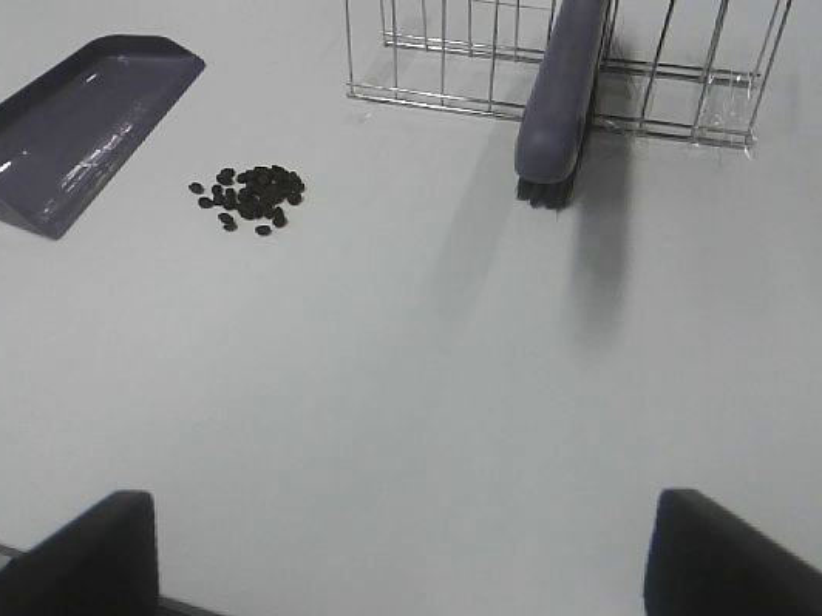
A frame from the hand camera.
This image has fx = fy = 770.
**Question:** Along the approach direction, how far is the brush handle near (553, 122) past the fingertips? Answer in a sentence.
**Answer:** Counting only the direction the gripper points, the brush handle near (553, 122) is ahead of the jaw tips by 25.5 cm.

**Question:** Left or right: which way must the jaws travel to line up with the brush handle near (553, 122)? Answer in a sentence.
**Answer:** The side of the gripper that the brush handle near (553, 122) is on is the right.

